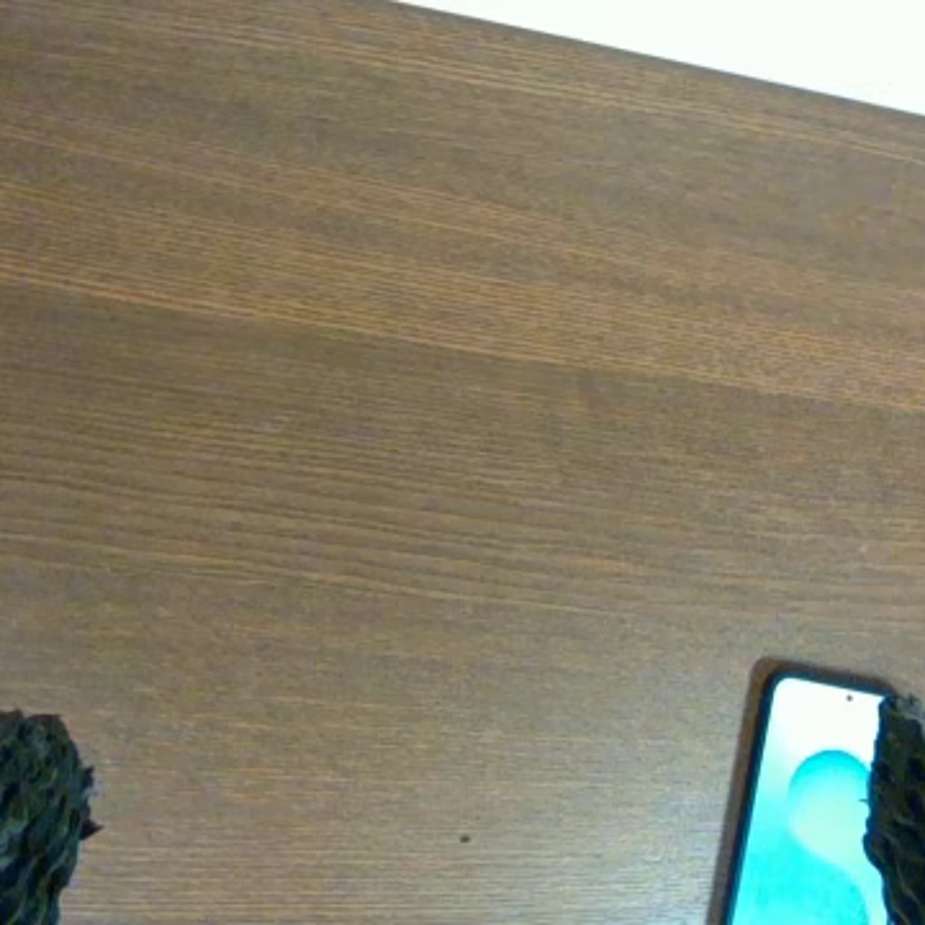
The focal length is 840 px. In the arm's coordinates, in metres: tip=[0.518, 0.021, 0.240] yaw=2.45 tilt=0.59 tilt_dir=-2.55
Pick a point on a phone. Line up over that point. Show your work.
Phone: pixel (802, 872)
Spot straight below the gripper: (362, 613)
Offset right in the picture ≈ 0.191 m
Offset up in the picture ≈ -0.111 m
Picture right, in the arm's axes = (cos(yaw), sin(yaw)) = (cos(2.45), sin(2.45)) = (-0.770, 0.638)
Picture up, in the arm's axes = (-sin(yaw), cos(yaw)) = (-0.638, -0.770)
Move = offset right · picture right + offset up · picture up = 0.191 · (-0.770, 0.638) + (-0.111) · (-0.638, -0.770) = (-0.076, 0.207) m
Goal = tip + move = (0.518, 0.021) + (-0.076, 0.207) = (0.442, 0.228) m
Distance to move = √((-0.076)² + 0.207²) = 0.221 m
Lined up before the move (within 0.02 m)? 0.221 ≥ 0.02, so no
